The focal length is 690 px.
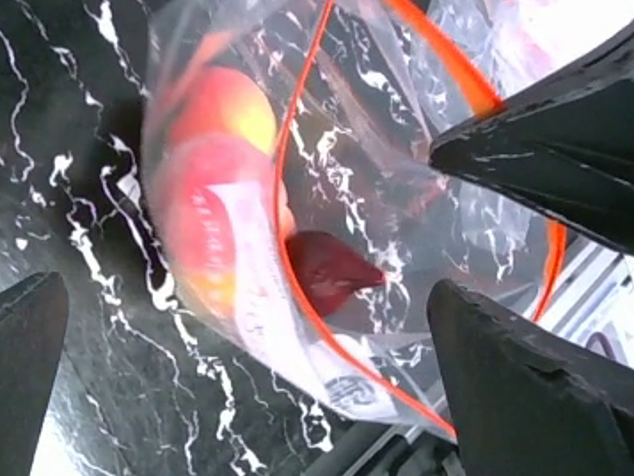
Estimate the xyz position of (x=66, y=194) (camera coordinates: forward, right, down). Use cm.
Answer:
(42.2, -15.7, -2.7)

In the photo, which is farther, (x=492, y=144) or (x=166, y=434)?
(x=166, y=434)

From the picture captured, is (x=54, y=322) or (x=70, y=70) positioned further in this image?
(x=70, y=70)

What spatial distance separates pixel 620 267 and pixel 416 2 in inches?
15.85

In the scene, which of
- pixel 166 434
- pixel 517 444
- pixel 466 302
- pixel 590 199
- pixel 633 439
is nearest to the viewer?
pixel 633 439

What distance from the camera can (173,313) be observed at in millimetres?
467

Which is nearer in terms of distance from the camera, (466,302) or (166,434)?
(466,302)

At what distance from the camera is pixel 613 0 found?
61.2cm

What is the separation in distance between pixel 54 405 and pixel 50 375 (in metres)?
0.31

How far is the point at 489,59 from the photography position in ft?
2.09

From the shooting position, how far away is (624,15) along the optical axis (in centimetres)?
61.6

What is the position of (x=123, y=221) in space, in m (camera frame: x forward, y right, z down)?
(0.446, -0.127, -0.011)

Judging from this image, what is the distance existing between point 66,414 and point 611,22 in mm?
541

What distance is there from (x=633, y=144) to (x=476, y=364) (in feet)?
0.45

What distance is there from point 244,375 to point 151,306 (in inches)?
3.53

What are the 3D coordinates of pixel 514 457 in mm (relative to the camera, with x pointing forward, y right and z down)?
(109, 29, 33)

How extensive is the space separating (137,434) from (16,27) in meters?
0.27

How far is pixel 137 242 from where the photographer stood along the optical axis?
45.2 centimetres

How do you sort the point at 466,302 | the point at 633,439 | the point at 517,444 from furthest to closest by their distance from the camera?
the point at 466,302
the point at 517,444
the point at 633,439

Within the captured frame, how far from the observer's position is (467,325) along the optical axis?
0.13 meters

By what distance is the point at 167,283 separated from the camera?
465 mm

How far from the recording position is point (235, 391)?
1.629 feet

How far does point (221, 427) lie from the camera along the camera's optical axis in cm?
48.9
